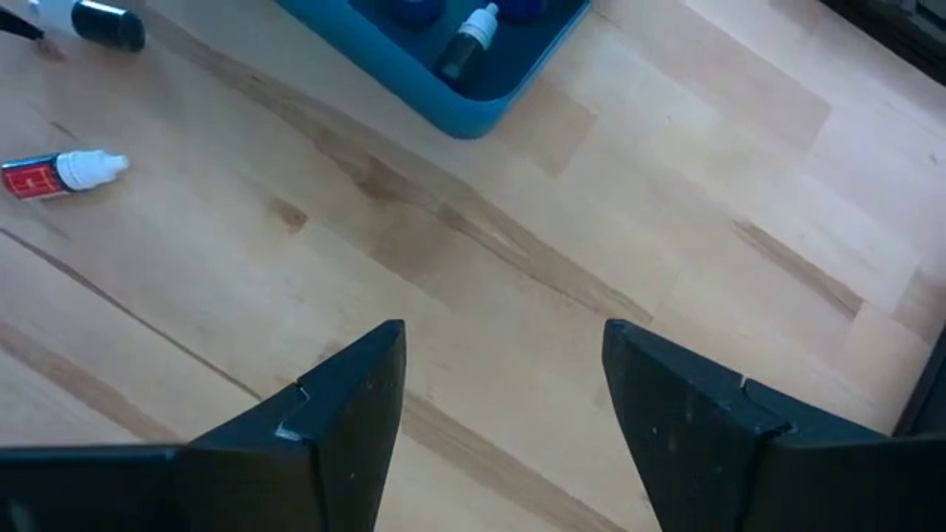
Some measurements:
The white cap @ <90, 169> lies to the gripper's left.
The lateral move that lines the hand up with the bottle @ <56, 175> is 20.0cm to the left.
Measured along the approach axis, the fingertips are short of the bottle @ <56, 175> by 12.1cm.
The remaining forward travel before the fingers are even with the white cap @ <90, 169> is 12.7cm.
